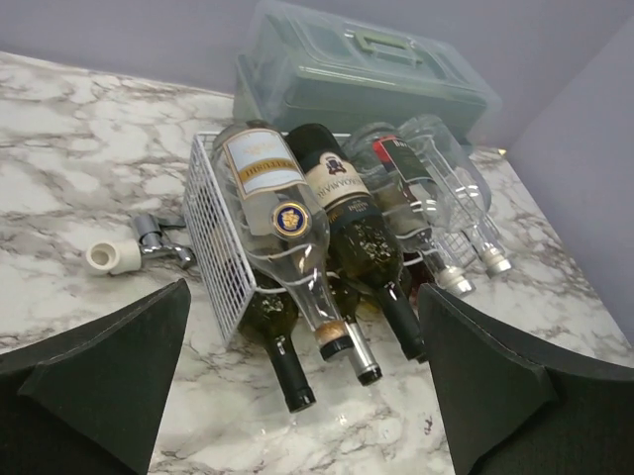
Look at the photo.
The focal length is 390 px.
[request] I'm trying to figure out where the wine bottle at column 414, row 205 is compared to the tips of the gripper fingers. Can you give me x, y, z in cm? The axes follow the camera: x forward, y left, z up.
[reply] (29.4, -11.4, 6.1)
